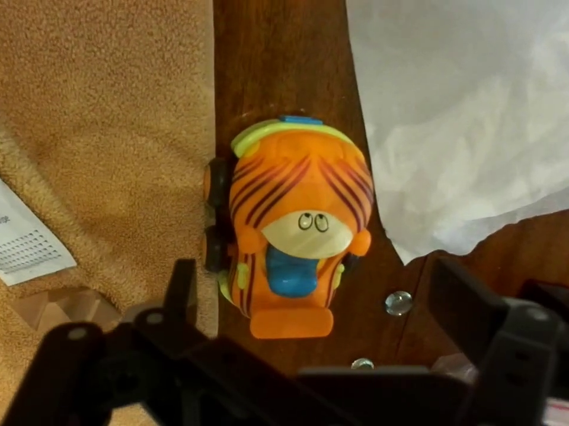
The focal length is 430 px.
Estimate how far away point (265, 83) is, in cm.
24.5
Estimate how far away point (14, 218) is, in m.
0.233
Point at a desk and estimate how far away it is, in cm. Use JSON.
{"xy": [283, 59], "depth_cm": 24.1}
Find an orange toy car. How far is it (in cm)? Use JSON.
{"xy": [300, 236], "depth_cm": 21.0}
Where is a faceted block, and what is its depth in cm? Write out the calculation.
Location: (67, 307)
Opposite edges: (18, 313), (113, 306)
Span in the image = sqrt((113 - 18)^2 + (313 - 306)^2) = 95 px
Real span ≈ 5.8 cm
Distance = focal length * real span / span in the image = 430 * 5.8 / 95 = 26.3 cm
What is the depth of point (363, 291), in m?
0.317
